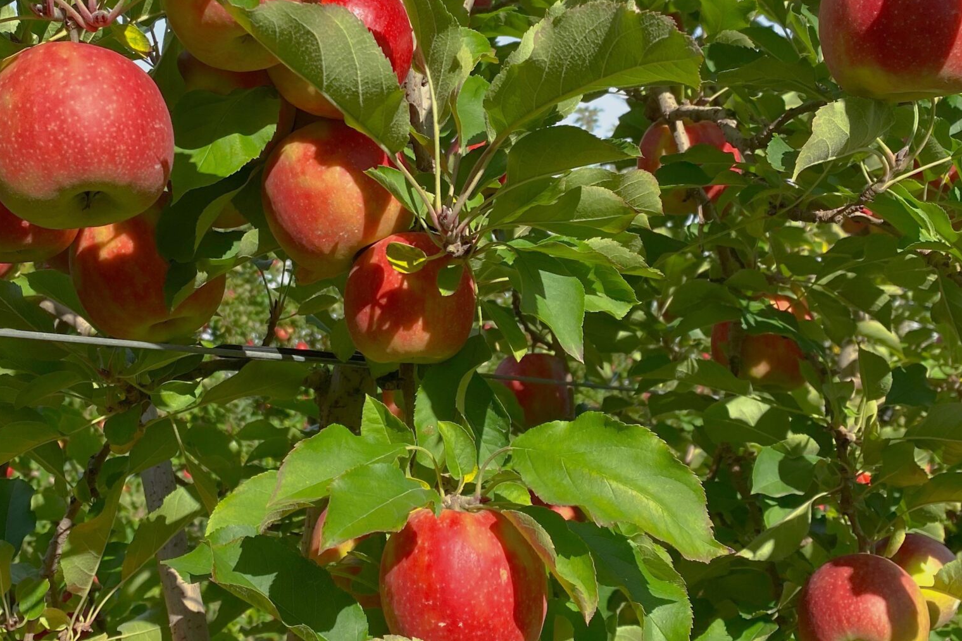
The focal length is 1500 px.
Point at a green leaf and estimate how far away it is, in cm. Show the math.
Position in the image: (587, 61)
Opposite edges: (488, 93), (685, 36)
Size in the image = √((685 − 488)² + (93 − 36)²) = 205 px
Physical size ≈ 8.7 cm
Distance = focal length × physical size / size in the image = 1500 × 8.7 / 205 = 63.7 cm
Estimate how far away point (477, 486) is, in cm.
70.7
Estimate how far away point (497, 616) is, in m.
0.660
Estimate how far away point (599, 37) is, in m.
0.618
